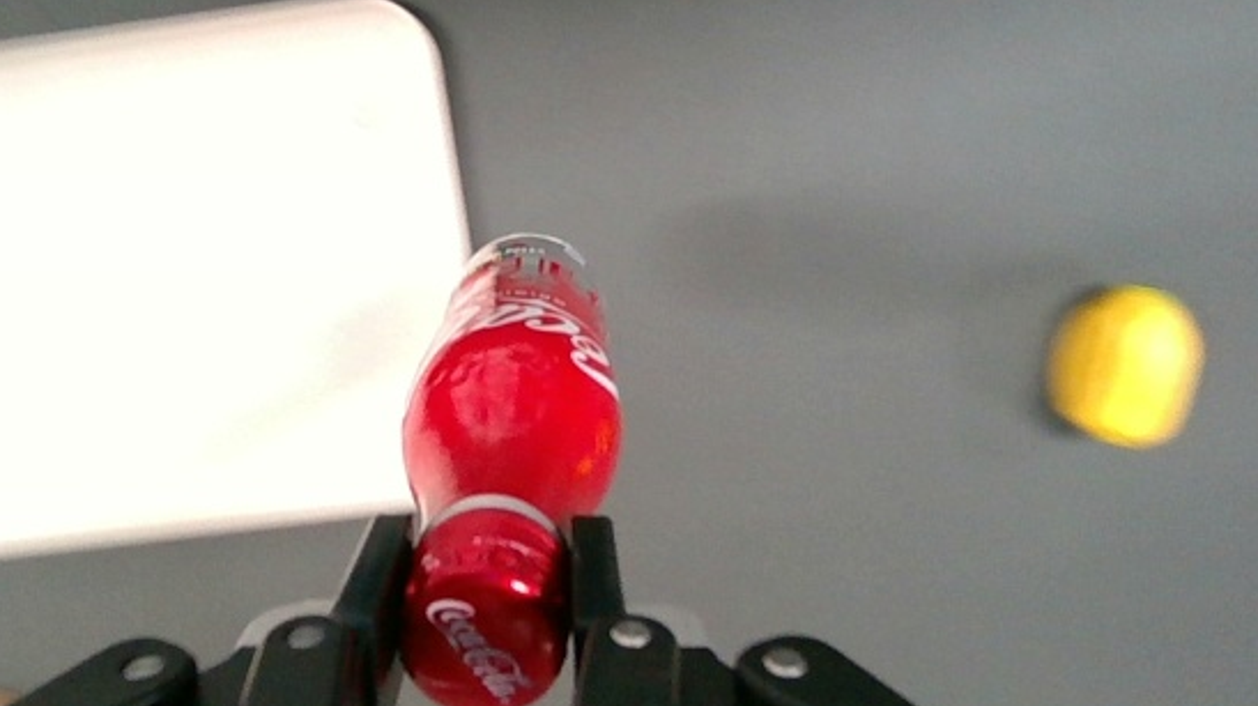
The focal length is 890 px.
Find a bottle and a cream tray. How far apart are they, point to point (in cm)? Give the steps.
Bottle: at (507, 426), depth: about 17.1 cm
Cream tray: at (113, 288), depth: about 46.1 cm
Difference across the image: about 21.5 cm
Depth difference = 46.1 - 17.1 = 29.0 cm
Straight-line distance = sqrt(difference across the image^2 + depth difference^2) = sqrt(21.5^2 + 29.0^2) = 36.1 cm
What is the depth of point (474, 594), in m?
0.127
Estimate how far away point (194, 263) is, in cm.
45.8
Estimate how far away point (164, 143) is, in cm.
44.5
